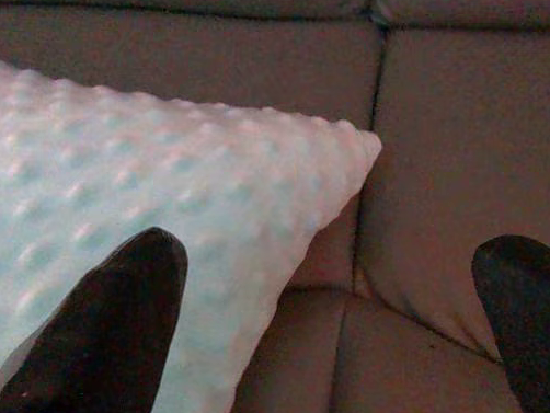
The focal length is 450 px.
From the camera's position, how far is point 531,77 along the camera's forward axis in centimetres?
29.9

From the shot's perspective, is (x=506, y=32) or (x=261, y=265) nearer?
(x=261, y=265)

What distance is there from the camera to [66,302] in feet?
0.24

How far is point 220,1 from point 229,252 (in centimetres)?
29.4

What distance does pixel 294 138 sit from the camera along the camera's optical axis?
213 mm

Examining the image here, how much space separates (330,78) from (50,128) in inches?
8.22

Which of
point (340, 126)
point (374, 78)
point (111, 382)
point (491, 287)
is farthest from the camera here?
point (374, 78)

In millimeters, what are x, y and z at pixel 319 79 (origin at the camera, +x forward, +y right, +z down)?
(327, 33, -94)

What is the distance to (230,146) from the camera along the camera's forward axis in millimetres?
191

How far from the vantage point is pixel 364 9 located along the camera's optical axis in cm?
37.3

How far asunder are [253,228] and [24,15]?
341 millimetres

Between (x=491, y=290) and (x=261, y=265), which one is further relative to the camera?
(x=261, y=265)

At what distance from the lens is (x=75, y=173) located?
0.16 meters

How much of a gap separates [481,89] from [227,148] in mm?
207

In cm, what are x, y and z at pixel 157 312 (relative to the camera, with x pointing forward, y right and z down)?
(8.1, -2.2, 2.0)

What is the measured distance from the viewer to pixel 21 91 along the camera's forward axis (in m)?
0.20

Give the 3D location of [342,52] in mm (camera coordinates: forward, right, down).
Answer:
(342, 52, -119)

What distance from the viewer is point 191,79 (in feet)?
1.08

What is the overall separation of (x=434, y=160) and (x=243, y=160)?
5.76 inches

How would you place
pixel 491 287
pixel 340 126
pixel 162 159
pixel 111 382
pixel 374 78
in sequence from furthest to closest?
pixel 374 78 → pixel 340 126 → pixel 162 159 → pixel 491 287 → pixel 111 382

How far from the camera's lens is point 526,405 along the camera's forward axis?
0.08 m

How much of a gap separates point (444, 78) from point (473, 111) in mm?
37
